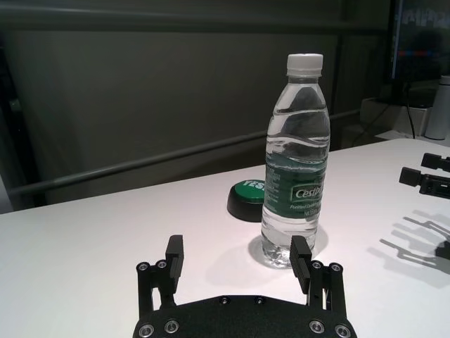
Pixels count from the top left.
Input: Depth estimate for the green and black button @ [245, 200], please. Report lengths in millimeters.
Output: 407 millimetres
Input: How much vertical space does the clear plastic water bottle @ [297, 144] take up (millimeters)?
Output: 225 millimetres
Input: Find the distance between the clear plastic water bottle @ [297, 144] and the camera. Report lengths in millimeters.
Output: 274 millimetres
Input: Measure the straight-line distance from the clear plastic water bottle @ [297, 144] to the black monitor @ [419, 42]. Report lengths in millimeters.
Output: 932 millimetres
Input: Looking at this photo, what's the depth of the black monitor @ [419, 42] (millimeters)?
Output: 898 millimetres
